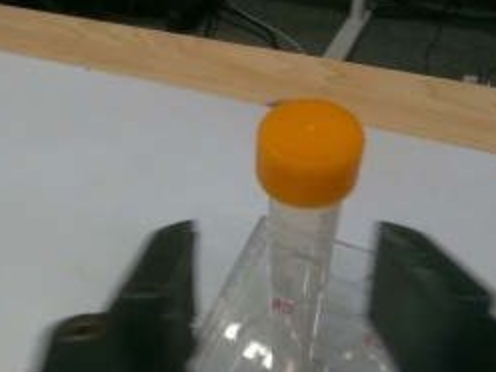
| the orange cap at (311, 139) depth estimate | 8.0 cm |
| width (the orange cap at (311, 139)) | 1.9 cm |
